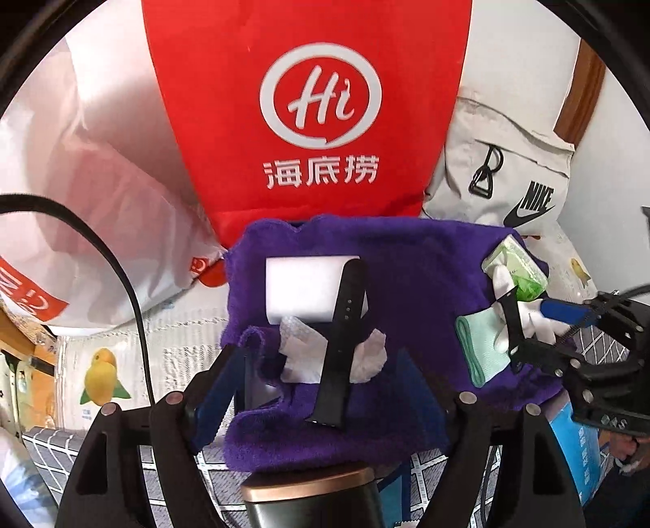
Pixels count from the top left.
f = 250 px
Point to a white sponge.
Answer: (304, 284)
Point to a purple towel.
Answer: (426, 284)
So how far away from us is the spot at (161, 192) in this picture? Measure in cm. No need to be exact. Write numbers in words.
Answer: eighteen centimetres
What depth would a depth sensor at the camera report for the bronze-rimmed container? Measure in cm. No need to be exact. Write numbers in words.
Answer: ten centimetres
